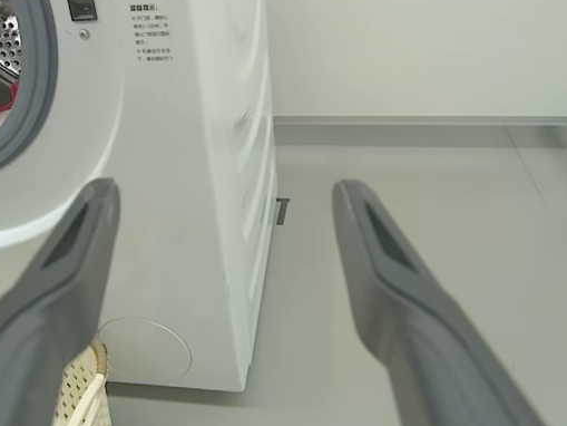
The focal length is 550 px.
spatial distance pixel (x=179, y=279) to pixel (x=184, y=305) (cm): 3.2
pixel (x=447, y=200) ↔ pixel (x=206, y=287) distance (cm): 55.6
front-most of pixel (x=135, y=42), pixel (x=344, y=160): pixel (x=135, y=42)
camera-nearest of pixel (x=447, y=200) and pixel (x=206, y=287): pixel (x=206, y=287)
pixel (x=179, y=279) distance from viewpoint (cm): 51.2
